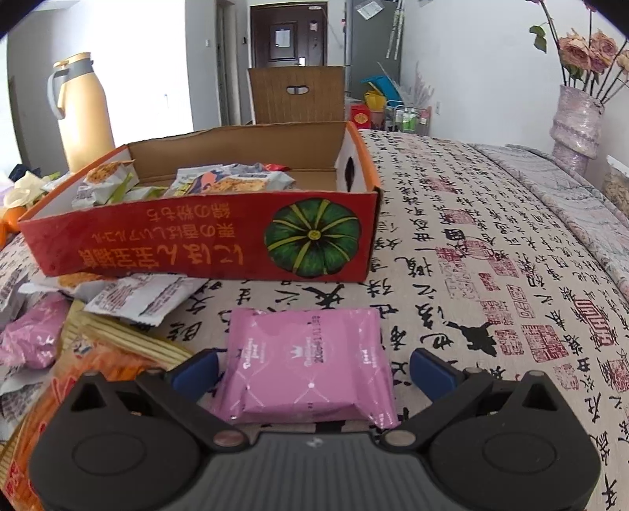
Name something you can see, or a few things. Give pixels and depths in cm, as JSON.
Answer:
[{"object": "pink snack packet", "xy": [311, 366], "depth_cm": 12.4}, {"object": "red cardboard box", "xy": [205, 243], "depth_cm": 18.4}]

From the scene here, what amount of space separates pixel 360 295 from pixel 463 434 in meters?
0.150

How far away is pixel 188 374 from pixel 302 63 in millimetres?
4983

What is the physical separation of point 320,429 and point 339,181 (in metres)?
0.274

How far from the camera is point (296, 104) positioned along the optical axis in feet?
3.379

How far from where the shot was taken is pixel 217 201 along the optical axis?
162 millimetres

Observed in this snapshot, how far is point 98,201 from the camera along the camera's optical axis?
214 mm

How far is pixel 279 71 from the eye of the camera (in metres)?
0.963

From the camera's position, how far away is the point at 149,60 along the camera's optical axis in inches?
71.53

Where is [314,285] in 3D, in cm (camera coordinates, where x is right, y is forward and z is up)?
(-0.1, 20.6, -0.1)

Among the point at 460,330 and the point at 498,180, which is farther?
the point at 498,180

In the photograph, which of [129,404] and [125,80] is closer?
[129,404]

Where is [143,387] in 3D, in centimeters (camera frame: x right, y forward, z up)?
(-5.0, 7.0, -3.0)

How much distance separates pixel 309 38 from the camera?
3.338 m

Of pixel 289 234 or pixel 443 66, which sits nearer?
pixel 289 234

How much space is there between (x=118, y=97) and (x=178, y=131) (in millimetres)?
861

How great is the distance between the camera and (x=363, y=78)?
240.3 cm

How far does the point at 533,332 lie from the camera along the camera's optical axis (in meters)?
0.169
